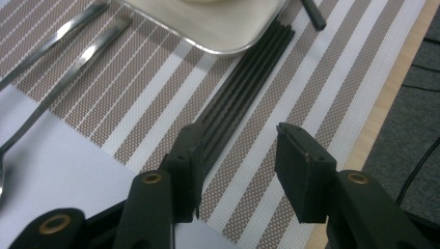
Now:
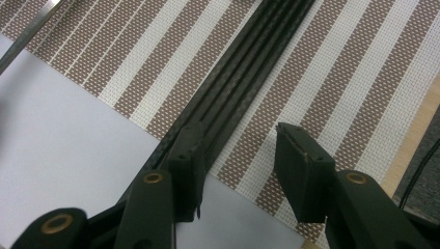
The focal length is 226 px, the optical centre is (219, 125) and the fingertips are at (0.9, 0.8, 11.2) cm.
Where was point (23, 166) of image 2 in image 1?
[38, 204]
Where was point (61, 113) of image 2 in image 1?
[71, 160]
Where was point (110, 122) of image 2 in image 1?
[110, 168]
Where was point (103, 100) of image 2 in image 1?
[105, 150]
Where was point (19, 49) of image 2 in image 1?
[42, 110]
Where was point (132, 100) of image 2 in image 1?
[128, 150]
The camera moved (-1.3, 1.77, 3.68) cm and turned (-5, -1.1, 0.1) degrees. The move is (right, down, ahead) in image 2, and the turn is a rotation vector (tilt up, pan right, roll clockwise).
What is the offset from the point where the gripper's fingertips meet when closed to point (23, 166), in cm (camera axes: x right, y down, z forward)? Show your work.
Match in image 1: (38, 204)
Lens distortion: small
With the camera's turn undone = (38, 204) rotated by (5, 1.1, -0.1) degrees = (50, 182)
Parallax in x = 50 − 23 = 27 px
Pixels from centre = 50 − 219 = -169 px
Depth = (focal length × move right − pixels from centre × move ahead) ÷ parallax = (226 × (-1.3) − (-169) × 3.68) ÷ 27 = (-293.8 − (-621.92)) ÷ 27 = 328.12 ÷ 27 = 12.2 cm
Right of the camera = (x − centre x) × depth ÷ focal length = (23 − 219) × 12.2 ÷ 226 = -10.6 cm
Down from the camera = (y − centre y) × depth ÷ focal length = (166 − 125) × 12.2 ÷ 226 = 2.2 cm
From the fingertips = (right, down, depth) − fingertips = (-10.6, 2.2, 12.2) − (0.9, 0.8, 11.2) = (-11.5, 1.4, 1.0) cm
Would closing now pinch that exact spot? no
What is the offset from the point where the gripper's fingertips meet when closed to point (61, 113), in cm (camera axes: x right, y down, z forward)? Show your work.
Match in image 1: (71, 160)
Lens distortion: small
With the camera's turn undone = (71, 160) rotated by (5, 1.1, -0.1) degrees = (79, 140)
Parallax in y = 140 − 113 = 27 px
Pixels from centre = 140 − 125 = 15 px
Depth = (focal length × move down − pixels from centre × move ahead) ÷ parallax = (226 × 1.77 − 15 × 3.68) ÷ 27 = (400.02 − 55.2) ÷ 27 = 344.82 ÷ 27 = 12.8 cm
Right of the camera = (x − centre x) × depth ÷ focal length = (61 − 219) × 12.8 ÷ 226 = -8.9 cm
Down from the camera = (y − centre y) × depth ÷ focal length = (113 − 125) × 12.8 ÷ 226 = -0.7 cm
From the fingertips = (right, down, depth) − fingertips = (-8.9, -0.7, 12.8) − (0.9, 0.8, 11.2) = (-9.8, -1.5, 1.6) cm
Would closing now pinch that exact spot? no
